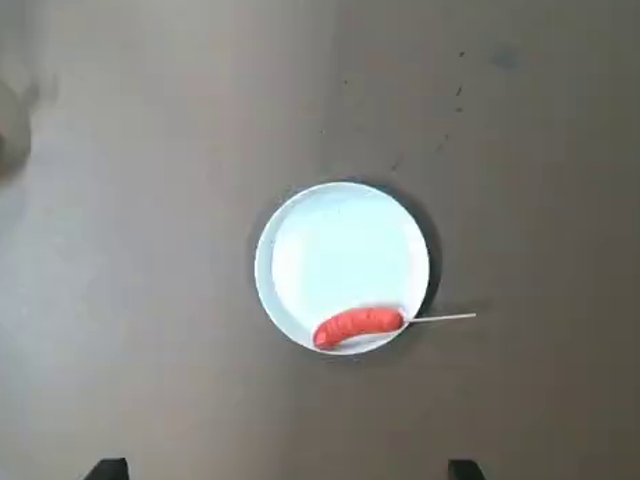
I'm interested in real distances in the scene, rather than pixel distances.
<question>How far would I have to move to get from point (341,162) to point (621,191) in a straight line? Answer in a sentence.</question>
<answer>It comes to 29.5 centimetres.</answer>
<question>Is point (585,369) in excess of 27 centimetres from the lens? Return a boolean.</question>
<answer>true</answer>
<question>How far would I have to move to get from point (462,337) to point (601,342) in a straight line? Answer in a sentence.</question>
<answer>The distance is about 15.2 centimetres.</answer>
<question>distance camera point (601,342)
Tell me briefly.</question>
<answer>About 58.1 centimetres.</answer>
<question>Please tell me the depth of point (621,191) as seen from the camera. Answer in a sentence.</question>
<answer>Its depth is about 56.6 centimetres.</answer>
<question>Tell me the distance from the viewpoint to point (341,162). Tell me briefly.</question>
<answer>57.8 centimetres or so.</answer>
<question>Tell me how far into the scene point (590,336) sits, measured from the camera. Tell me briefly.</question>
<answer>58.1 centimetres, roughly.</answer>
